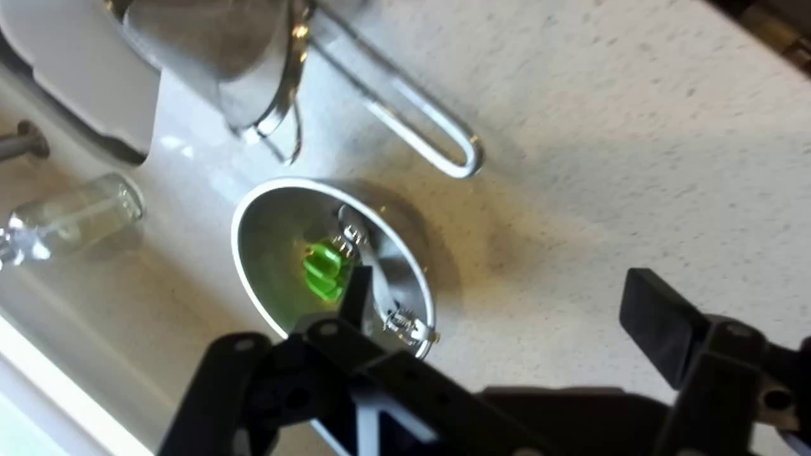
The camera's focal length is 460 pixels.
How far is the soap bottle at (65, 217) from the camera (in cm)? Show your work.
Physical size ≈ 6.7 cm
Opposite edges: (57, 195), (78, 251)
Size in the image = √((78 - 57)² + (251 - 195)²) = 60 px
Depth = focal length · physical size / size in the image = 460 · 6.7 / 60 = 51.4 cm
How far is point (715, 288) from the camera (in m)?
0.316
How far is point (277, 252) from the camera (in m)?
0.447
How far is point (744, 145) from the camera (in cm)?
26.7
